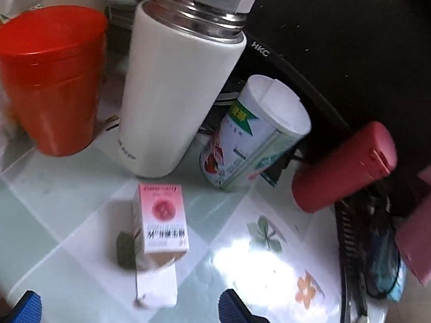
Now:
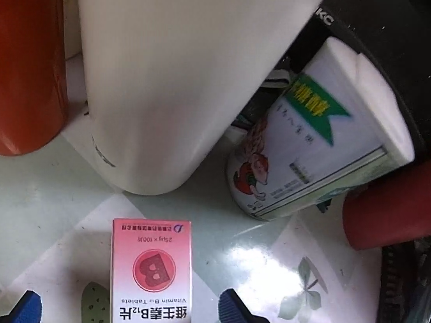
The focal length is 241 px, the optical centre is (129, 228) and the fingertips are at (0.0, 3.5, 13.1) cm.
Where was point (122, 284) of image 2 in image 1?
[147, 218]
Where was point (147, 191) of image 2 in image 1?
[153, 174]
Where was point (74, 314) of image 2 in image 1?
[112, 252]
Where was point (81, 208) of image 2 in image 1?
[111, 187]
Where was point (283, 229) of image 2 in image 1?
[243, 197]
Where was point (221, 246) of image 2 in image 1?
[202, 209]
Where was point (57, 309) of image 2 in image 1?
[100, 250]
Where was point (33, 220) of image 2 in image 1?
[80, 196]
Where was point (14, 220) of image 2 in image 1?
[66, 197]
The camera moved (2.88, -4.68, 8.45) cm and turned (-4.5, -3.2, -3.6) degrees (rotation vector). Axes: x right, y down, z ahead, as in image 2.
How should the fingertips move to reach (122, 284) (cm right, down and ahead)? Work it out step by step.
In image 1: (147, 218)
Lens distortion: small
Corrected for the turn = (147, 218) rotated by (4.5, 3.2, 3.6) degrees = (162, 200)
Parallax in y = 200 - 284 = -84 px
Pixels from centre = 200 - 228 = -28 px
Depth = (focal length × move down - pixels from centre × move ahead) / parallax = (241 × (-4.68) - (-28) × 8.45) / (-84) = (-1127.88 - (-236.6)) / (-84) = -891.28 / (-84) = 10.6 cm
Right of the camera = (x - centre x) × depth / focal length = (122 - 129) × 10.6 / 241 = -0.3 cm
Down from the camera = (y - centre y) × depth / focal length = (284 - 228) × 10.6 / 241 = 2.5 cm
From the fingertips = (right, down, depth) - fingertips = (-0.3, 2.5, 10.6) - (0.0, 3.5, 13.1) = (-0.3, -1.0, -2.5) cm
Between the fingers? maybe
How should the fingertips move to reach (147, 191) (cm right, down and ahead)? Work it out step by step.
In image 1: (153, 174)
Lens distortion: small
Corrected for the turn = (153, 174) rotated by (4.5, 3.2, 3.6) degrees = (171, 155)
Parallax in y = 155 - 191 = -36 px
Pixels from centre = 155 - 228 = -73 px
Depth = (focal length × move down - pixels from centre × move ahead) / parallax = (241 × (-4.68) - (-73) × 8.45) / (-36) = (-1127.88 - (-616.85)) / (-36) = -511.03 / (-36) = 14.2 cm
Right of the camera = (x - centre x) × depth / focal length = (147 - 129) × 14.2 / 241 = 1.1 cm
Down from the camera = (y - centre y) × depth / focal length = (191 - 228) × 14.2 / 241 = -2.2 cm
From the fingertips = (right, down, depth) - fingertips = (1.1, -2.2, 14.2) - (0.0, 3.5, 13.1) = (1.1, -5.7, 1.1) cm
Between the fingers? no
